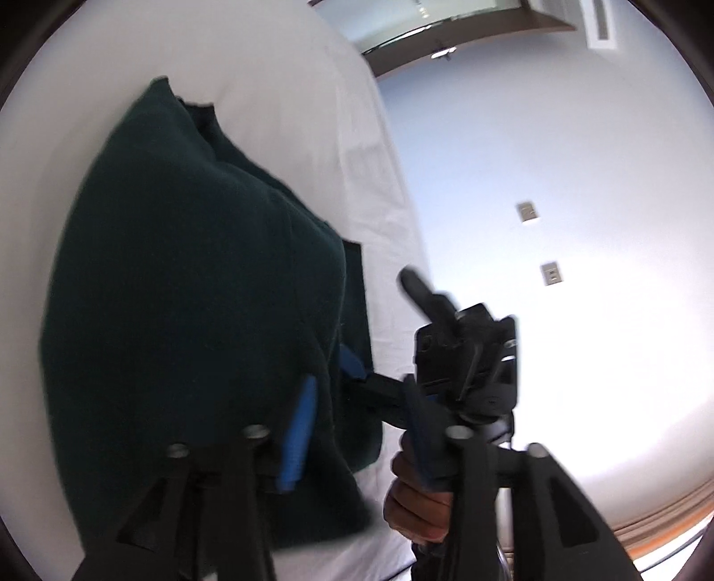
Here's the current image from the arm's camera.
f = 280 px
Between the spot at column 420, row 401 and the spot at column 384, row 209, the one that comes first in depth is the spot at column 420, row 401.
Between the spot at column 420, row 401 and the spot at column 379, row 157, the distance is twenty-one inches.
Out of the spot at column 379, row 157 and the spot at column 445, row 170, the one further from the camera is the spot at column 445, row 170.
